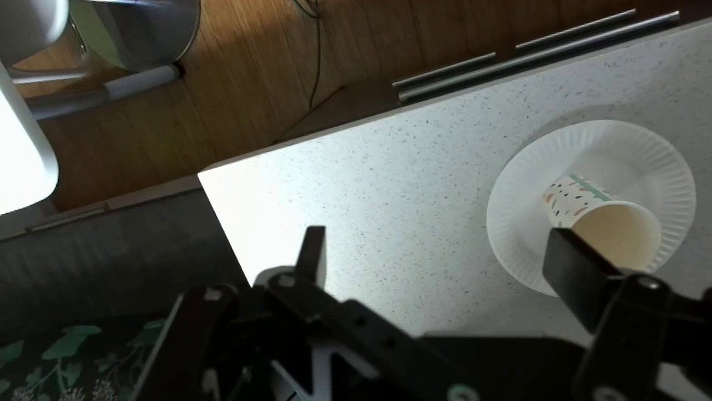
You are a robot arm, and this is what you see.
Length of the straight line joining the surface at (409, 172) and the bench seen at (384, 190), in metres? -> 0.04
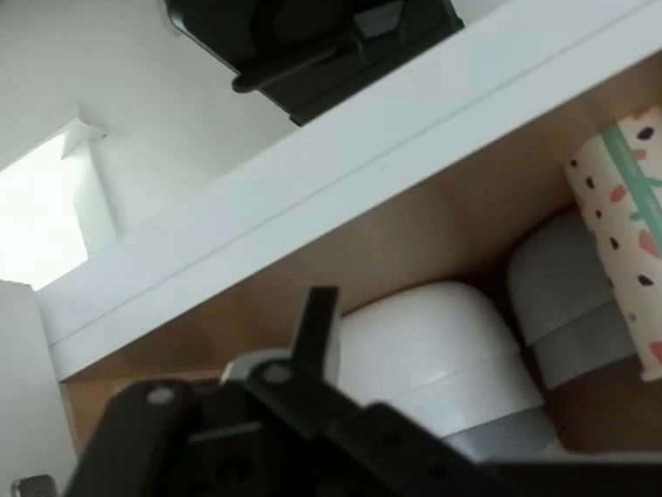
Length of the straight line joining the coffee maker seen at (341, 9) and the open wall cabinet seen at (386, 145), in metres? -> 0.24
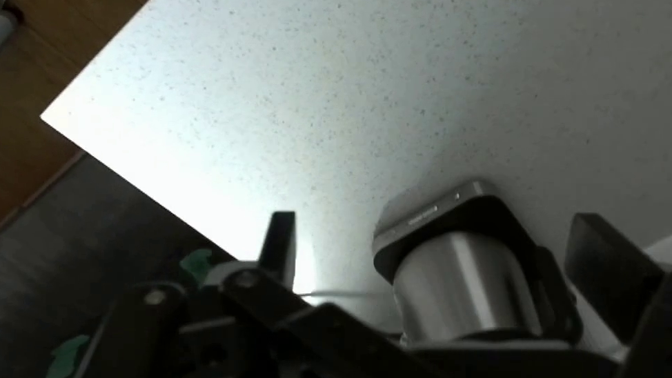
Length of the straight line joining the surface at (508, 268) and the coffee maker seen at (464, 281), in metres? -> 0.06
